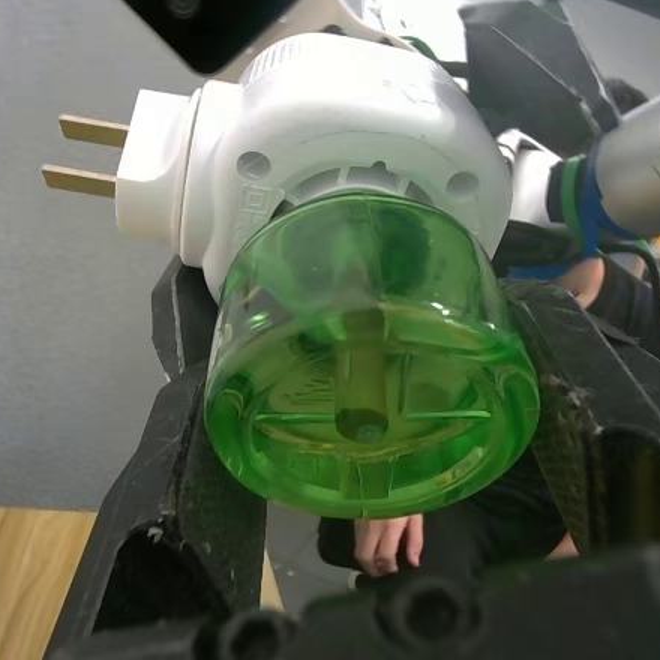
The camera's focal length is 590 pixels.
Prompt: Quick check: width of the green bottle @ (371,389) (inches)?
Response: 1.5in

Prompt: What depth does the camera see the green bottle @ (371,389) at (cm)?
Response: Approximately 7.4cm.

